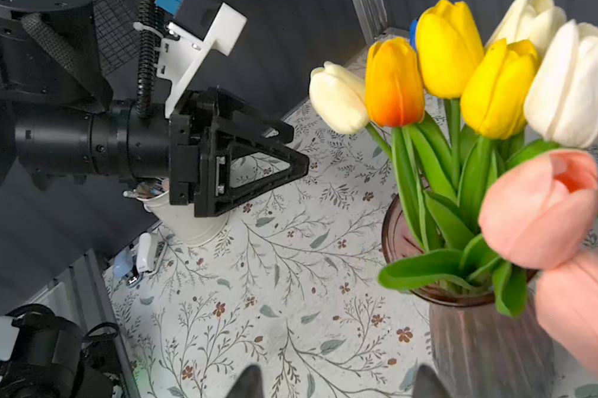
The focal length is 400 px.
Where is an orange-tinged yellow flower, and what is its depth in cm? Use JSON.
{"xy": [396, 101], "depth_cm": 21.0}
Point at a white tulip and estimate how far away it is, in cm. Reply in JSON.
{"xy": [578, 99], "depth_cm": 15.1}
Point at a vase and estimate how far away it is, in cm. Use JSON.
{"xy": [491, 351], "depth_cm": 27.5}
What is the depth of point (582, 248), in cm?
14.7
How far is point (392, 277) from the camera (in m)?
0.187
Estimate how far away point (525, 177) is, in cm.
13.4
